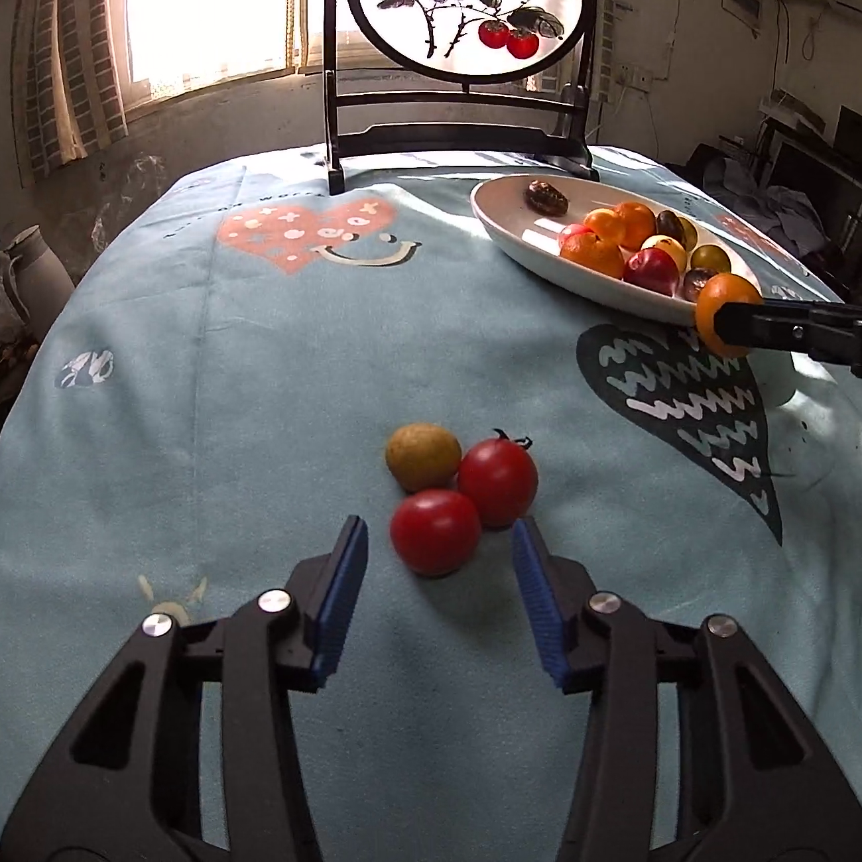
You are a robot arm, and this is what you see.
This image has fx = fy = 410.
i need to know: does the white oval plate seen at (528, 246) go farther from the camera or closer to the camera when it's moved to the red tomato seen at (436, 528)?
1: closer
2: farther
1

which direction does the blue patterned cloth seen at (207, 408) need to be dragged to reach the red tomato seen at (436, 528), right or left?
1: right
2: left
1

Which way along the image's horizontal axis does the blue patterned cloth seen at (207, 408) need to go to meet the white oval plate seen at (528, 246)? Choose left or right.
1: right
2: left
1

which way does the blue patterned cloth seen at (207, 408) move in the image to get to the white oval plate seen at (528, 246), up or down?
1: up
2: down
1

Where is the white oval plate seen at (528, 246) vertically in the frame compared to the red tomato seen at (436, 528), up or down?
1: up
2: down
1

